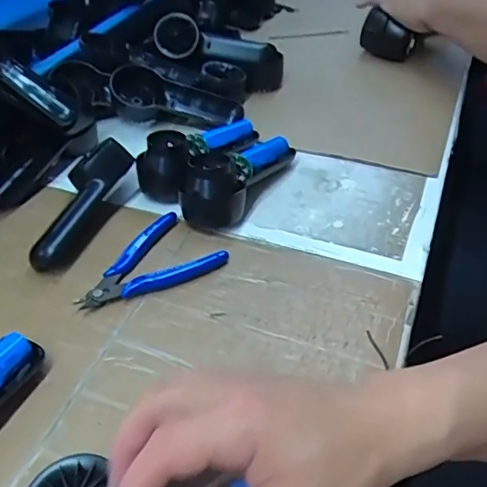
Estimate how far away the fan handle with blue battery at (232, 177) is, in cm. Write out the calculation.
Opposite edges: (181, 186), (293, 159)
Real span parallel to the image plane ≈ 11.0 cm
Apparent span = √((293 − 181)² + (186 − 159)²) = 115 px
Focal length ≈ 510 px
Distance from the camera = focal length × real span / apparent span = 510 × 11.0 / 115 = 48.8 cm
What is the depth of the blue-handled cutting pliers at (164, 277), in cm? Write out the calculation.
Opposite edges: (84, 307), (223, 250)
Real span parallel to the image plane ≈ 12.4 cm
Apparent span = √((223 − 84)² + (307 − 250)²) = 150 px
Distance from the camera = focal length × real span / apparent span = 510 × 12.4 / 150 = 42.2 cm
